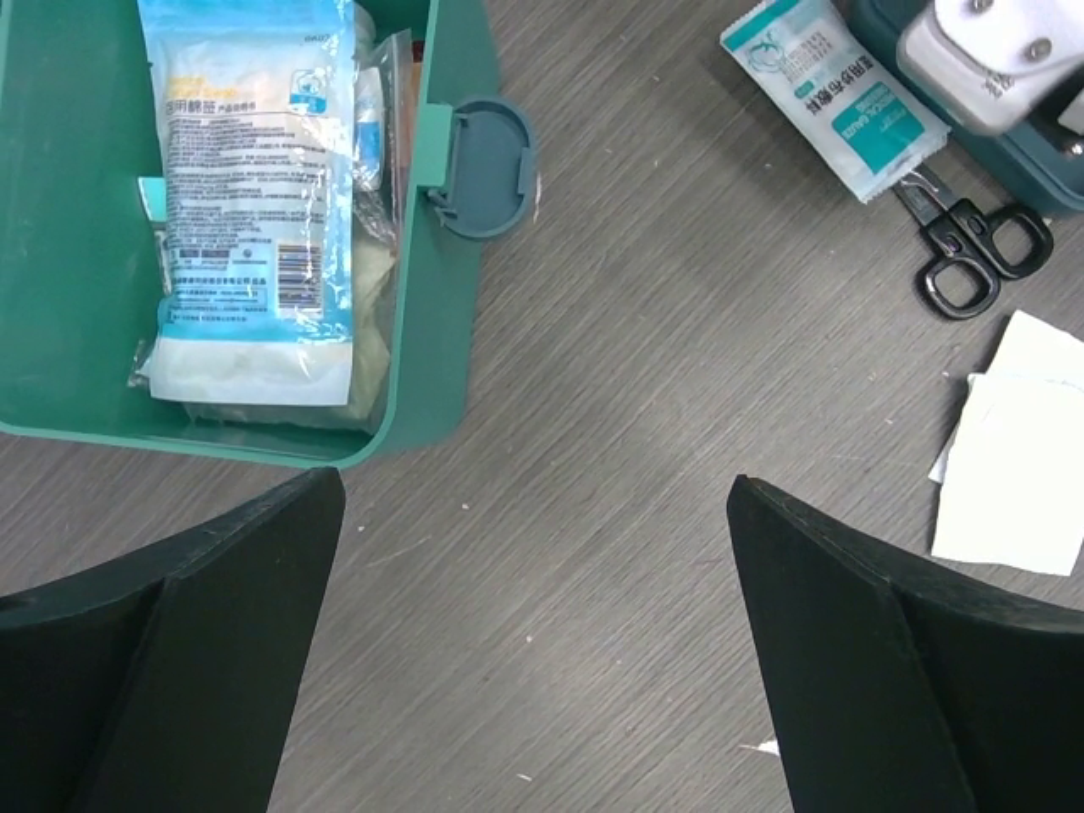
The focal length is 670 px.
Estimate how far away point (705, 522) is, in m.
0.32
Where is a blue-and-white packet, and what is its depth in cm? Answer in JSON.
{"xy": [871, 131], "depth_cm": 30.3}
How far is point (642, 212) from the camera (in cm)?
32.8
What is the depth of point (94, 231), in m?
0.27
